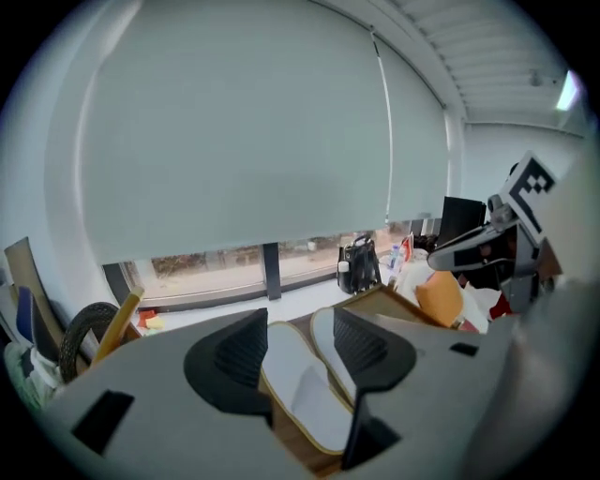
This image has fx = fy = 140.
Prompt: Work out how far point (426, 199) is from the camera's viewpoint. Answer in cm. Digits only.
Response: 121.3

Prompt: Work out how far point (257, 111) is from the camera's viewpoint. Answer in cm. Digits only.
Response: 44.9

Prompt: Work out how far point (349, 127) is from the camera's viewpoint. Answer in cm. Digits only.
Response: 62.9

Prompt: Work out how far point (310, 258) is from the camera's viewpoint. Answer in cm. Digits only.
Response: 116.8

Prompt: Work out how far point (282, 167) is from the camera's viewpoint. Answer in cm. Digits only.
Response: 56.3

Prompt: Work out how far point (382, 244) is from the camera's viewpoint. Answer in cm. Digits only.
Response: 150.4

